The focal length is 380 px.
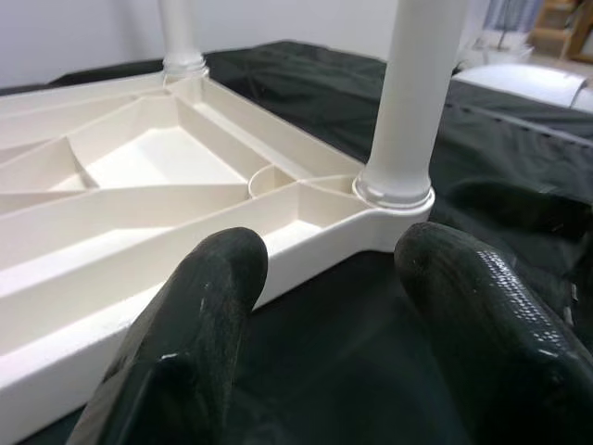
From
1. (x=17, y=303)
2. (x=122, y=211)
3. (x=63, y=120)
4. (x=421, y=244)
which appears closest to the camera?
(x=421, y=244)

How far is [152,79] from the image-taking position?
0.365m

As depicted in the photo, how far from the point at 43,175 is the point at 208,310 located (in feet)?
0.842

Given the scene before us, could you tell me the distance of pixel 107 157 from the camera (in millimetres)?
300

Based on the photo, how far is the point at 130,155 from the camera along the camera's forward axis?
0.303 m

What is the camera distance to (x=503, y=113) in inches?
16.78

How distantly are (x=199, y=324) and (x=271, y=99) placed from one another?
1.319 feet

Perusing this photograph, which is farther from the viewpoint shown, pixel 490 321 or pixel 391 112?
pixel 391 112

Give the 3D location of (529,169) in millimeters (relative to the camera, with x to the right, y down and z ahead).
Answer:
(188, -44, 307)

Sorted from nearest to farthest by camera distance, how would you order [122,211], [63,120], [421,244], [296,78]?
[421,244], [122,211], [63,120], [296,78]

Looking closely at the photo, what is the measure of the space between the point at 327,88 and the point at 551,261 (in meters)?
0.301

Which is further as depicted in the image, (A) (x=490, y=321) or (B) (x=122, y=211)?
(B) (x=122, y=211)

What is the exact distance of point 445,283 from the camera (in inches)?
2.89

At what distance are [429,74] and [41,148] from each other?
0.257 metres

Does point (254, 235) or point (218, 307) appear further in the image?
point (254, 235)

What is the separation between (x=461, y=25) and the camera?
0.166 m

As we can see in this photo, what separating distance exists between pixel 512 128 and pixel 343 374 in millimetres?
347

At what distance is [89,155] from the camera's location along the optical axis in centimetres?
29.0

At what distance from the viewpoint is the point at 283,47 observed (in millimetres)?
630

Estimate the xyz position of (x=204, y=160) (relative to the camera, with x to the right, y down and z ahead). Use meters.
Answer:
(-0.075, -0.049, 0.302)

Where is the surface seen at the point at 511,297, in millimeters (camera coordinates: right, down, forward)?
(35, 12, 62)

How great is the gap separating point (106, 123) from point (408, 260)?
289 millimetres

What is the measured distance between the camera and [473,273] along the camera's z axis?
6.8 centimetres
